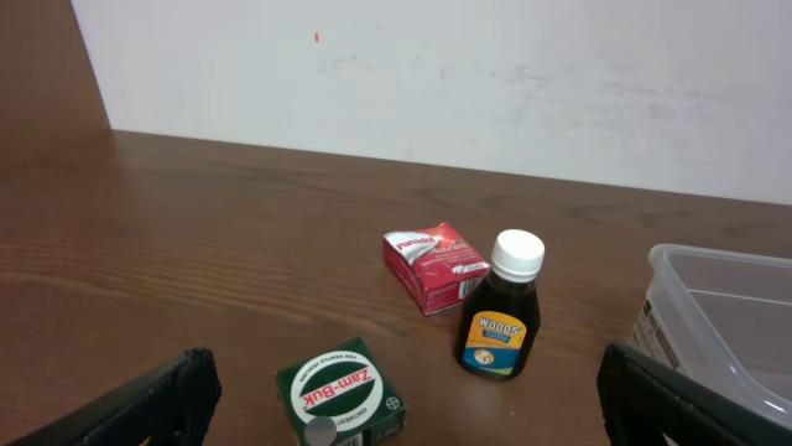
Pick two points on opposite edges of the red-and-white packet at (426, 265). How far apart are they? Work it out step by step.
Real span ≈ 7.0 cm
Edge pixels: (403, 283), (462, 239)
Span in the image = √((462 - 403)² + (283 - 239)²) = 74 px
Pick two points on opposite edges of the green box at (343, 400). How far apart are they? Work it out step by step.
Real span ≈ 6.1 cm
Edge pixels: (291, 423), (388, 381)
Span in the image = √((388 - 291)² + (423 - 381)²) = 106 px
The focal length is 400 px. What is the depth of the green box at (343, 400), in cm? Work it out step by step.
Distance from the camera = focal length × real span / span in the image = 400 × 6.1 / 106 = 23.0 cm
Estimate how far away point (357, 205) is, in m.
0.498
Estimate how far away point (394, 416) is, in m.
0.238
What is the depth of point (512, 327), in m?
0.259
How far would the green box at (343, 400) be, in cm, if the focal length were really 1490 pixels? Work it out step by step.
Distance from the camera = focal length × real span / span in the image = 1490 × 6.1 / 106 = 85.7 cm
